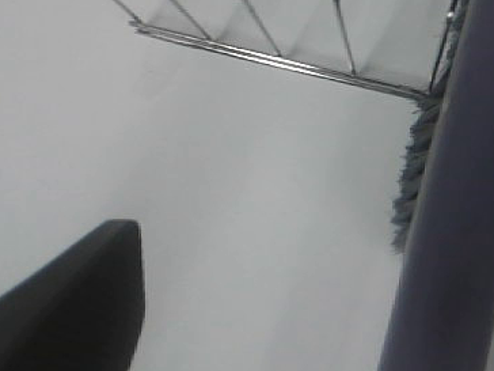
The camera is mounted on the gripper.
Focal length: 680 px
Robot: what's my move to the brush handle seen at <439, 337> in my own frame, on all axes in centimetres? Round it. 3 cm to the right; 6 cm down; 5 cm forward.
